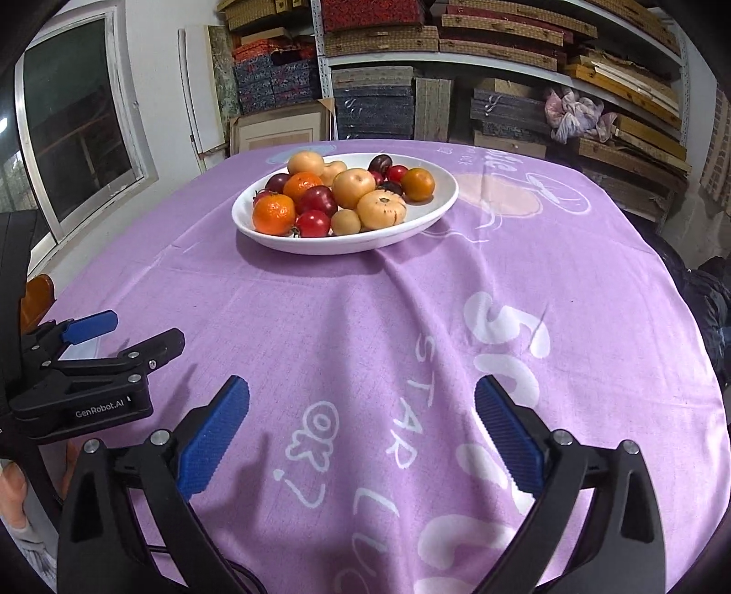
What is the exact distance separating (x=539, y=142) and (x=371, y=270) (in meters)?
1.269

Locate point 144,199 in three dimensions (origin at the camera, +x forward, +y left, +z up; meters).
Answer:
(1.013, 1.065, 0.499)

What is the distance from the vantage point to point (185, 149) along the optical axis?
3.723ft

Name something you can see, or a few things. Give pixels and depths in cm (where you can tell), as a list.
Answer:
- white plate (411,220)
- fruits (338,197): 26.5 cm

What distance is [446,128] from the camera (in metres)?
1.112

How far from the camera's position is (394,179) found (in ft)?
1.083

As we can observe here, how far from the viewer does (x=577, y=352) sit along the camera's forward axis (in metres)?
0.162

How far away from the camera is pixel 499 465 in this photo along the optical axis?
0.117m

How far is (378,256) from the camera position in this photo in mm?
243

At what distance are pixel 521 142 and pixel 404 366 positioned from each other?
1.306 m

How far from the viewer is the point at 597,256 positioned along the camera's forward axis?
0.240 m

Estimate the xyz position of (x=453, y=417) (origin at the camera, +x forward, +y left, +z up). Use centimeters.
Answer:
(14.3, -5.2, -6.5)

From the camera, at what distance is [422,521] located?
104 mm

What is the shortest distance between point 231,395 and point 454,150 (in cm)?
61.4

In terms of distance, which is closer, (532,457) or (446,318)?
(532,457)

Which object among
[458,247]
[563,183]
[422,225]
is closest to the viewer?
[422,225]

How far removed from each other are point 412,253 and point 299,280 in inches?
4.11

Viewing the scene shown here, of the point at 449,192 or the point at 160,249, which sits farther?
the point at 160,249
